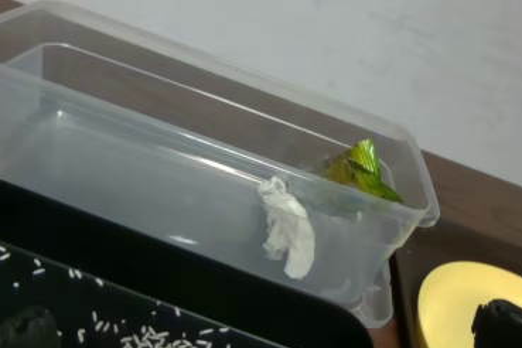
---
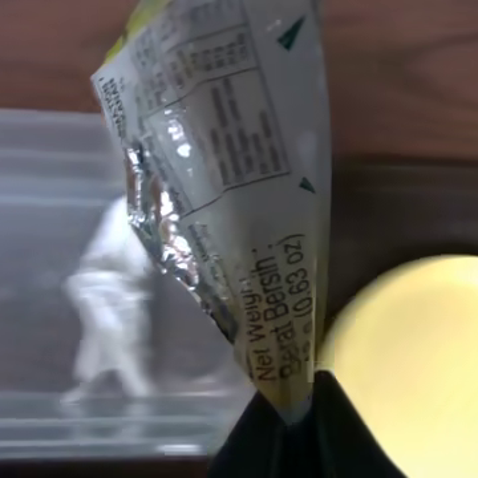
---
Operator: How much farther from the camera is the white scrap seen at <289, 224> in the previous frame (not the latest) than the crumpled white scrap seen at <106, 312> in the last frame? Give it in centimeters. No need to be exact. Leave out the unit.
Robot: 4
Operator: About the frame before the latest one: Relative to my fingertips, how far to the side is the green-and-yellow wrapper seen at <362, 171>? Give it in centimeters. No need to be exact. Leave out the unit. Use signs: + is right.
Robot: 6
